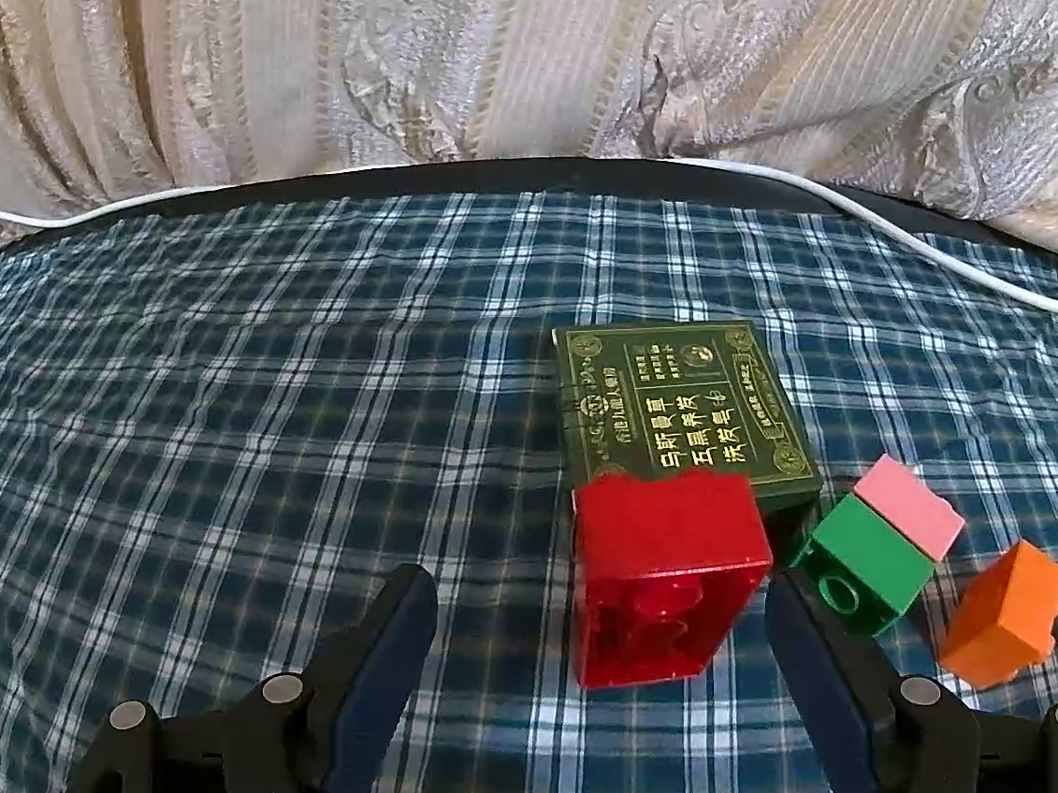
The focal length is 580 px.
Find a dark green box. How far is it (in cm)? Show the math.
Position in the image: (681, 405)
Opposite edges: (566, 445), (798, 429)
Span in pixels = √((798 - 566)² + (445 - 429)²) = 233 px
True span ≈ 6.4 cm
Distance from the camera = focal length × true span / span in pixels = 580 × 6.4 / 233 = 15.9 cm
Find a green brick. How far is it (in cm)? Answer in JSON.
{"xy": [868, 564], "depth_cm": 12.7}
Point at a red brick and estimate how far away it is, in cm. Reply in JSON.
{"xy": [664, 578], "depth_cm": 9.1}
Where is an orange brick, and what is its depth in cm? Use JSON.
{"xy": [1008, 615], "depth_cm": 11.5}
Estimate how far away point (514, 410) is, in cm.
19.5
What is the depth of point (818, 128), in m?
0.285
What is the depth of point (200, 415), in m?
0.188
